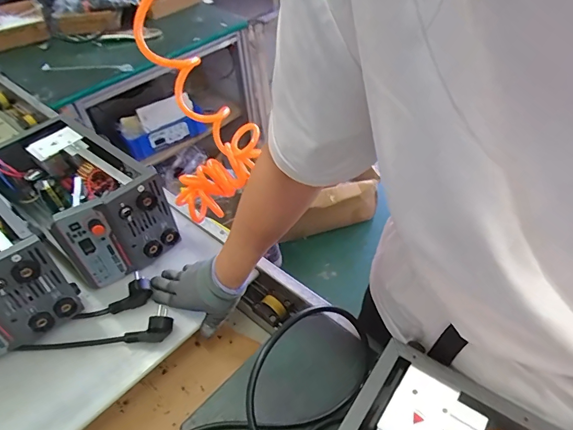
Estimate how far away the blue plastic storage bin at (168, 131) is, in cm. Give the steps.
Edge pixels: (124, 143), (200, 107)
Physical size ≈ 30.6 cm
Apparent size = √((200 - 124)² + (143 - 107)²) = 84 px
Focal length ≈ 410 px
Distance from the camera = focal length · physical size / apparent size = 410 · 30.6 / 84 = 149.4 cm
